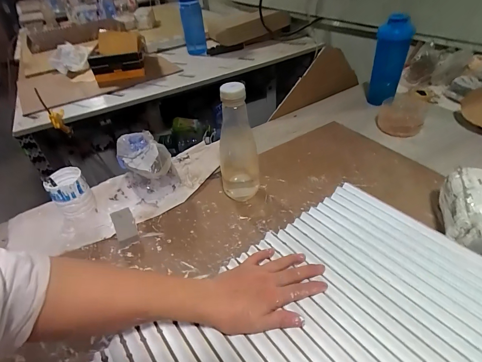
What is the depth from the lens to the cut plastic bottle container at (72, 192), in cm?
55.6
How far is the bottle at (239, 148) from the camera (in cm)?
51.4
